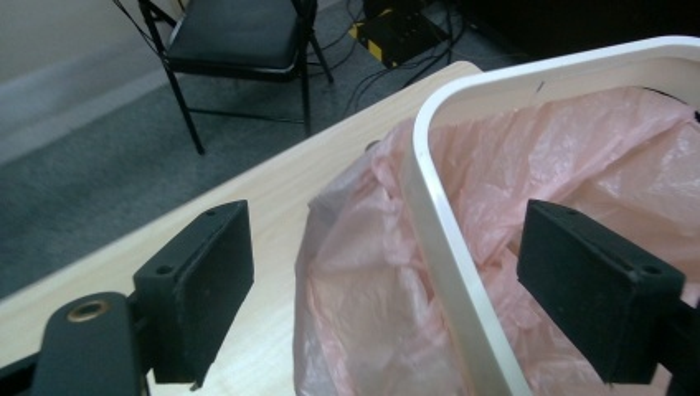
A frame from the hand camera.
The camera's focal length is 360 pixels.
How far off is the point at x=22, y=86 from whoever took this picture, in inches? 59.3 inches
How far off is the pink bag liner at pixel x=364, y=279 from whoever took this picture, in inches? 7.0 inches
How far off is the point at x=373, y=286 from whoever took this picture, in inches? 6.8 inches
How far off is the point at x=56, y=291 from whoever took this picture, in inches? 17.8 inches
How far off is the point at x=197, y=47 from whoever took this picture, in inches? 39.6 inches
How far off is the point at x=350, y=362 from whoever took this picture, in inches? 7.8 inches
